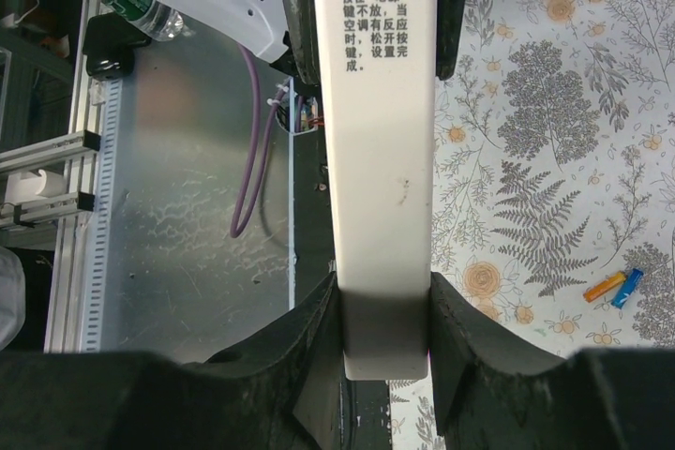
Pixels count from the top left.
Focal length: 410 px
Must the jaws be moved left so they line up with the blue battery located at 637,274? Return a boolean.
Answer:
False
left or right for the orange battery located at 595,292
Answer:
Right.
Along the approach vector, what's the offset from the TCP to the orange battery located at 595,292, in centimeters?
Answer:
13 centimeters.
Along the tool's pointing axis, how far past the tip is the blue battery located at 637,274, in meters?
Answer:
0.14 meters.
